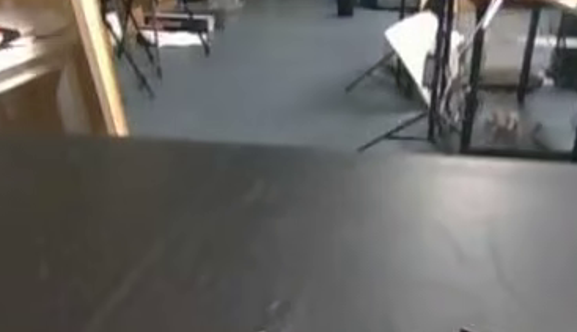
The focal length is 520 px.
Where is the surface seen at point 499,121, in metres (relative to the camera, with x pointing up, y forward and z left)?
(0.222, 2.560, -1.063)

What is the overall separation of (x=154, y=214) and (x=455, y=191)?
0.269 meters

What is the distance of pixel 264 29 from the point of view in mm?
5129

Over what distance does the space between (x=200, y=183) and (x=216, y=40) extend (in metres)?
4.417

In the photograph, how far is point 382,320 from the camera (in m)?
0.321

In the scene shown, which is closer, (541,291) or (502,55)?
(541,291)

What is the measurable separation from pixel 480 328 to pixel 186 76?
3.629 meters

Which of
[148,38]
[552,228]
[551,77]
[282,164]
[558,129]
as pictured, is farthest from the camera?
[148,38]

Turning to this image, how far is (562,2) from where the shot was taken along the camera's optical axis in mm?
1446

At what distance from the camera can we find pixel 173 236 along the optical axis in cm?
42.6

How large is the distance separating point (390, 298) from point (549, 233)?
0.158 meters

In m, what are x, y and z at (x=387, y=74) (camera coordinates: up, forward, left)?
(0.618, 3.595, -0.686)

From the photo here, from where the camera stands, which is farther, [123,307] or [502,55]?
[502,55]

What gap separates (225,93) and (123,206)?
296.0cm

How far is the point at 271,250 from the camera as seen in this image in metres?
0.399

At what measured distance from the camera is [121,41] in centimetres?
403.4

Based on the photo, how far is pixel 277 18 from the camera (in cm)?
561.2

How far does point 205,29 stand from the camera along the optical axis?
487.3 cm

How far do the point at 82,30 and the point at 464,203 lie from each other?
2.787ft

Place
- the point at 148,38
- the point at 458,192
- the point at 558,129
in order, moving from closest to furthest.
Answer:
the point at 458,192, the point at 558,129, the point at 148,38

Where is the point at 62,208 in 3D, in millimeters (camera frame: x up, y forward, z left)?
(-39, 477, 197)

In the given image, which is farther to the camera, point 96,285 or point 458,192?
point 458,192

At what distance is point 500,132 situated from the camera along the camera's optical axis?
8.320 ft
